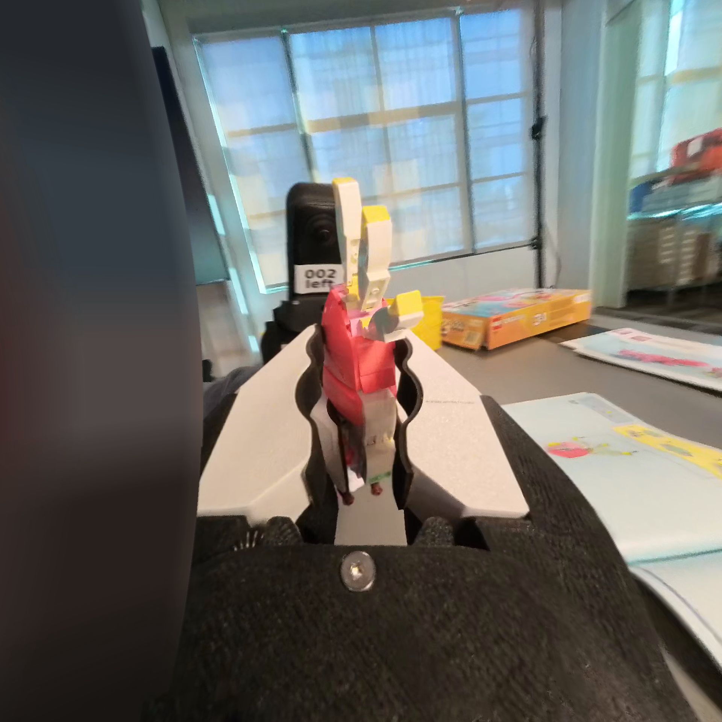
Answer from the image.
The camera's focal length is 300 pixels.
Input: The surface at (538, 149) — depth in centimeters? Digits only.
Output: 86
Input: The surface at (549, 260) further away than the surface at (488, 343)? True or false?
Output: True
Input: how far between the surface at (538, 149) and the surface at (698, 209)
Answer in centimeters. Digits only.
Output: 332
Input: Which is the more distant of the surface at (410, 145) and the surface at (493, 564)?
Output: surface at (410, 145)
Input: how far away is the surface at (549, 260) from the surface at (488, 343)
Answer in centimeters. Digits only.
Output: 347
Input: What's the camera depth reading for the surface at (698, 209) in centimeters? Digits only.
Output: 278
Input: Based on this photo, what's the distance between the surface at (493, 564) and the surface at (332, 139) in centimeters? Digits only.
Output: 343
